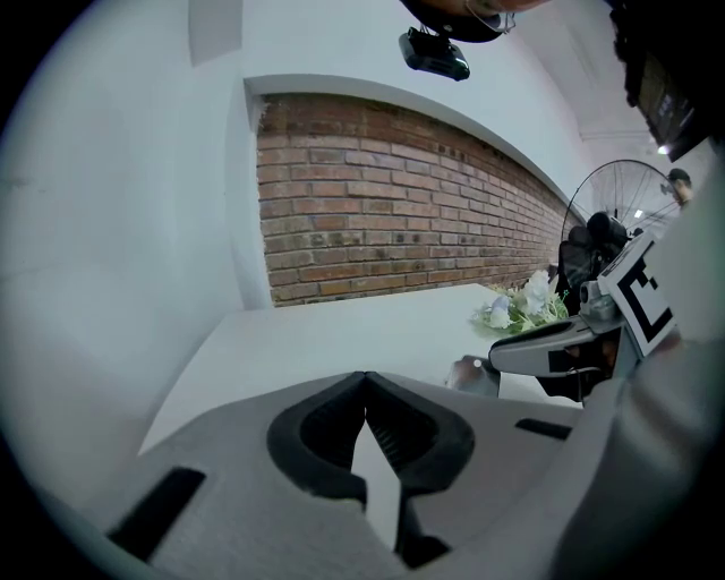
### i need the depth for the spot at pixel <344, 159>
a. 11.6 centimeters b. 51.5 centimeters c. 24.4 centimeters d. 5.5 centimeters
b

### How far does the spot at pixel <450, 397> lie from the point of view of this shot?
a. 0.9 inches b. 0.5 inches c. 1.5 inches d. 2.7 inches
d

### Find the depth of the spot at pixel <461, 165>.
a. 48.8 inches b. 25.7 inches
b

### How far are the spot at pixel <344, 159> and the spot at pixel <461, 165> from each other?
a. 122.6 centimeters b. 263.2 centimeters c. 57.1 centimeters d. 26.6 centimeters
c

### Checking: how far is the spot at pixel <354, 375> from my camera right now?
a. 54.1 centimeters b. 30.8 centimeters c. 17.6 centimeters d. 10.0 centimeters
d

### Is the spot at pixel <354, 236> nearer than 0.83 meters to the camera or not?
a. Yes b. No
a

